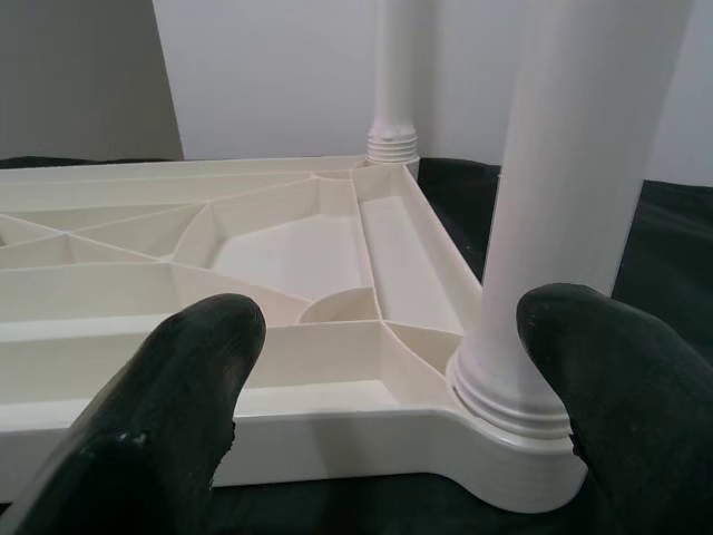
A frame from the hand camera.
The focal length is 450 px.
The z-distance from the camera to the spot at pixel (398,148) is 43.4 cm.
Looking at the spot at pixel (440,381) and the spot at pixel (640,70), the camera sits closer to the spot at pixel (640,70).
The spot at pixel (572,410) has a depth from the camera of 8.5 cm.
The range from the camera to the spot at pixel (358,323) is 18.0 cm.
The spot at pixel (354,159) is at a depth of 44.1 cm.
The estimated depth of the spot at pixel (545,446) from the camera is 13.3 cm.
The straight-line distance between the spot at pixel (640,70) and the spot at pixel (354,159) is 34.7 cm.
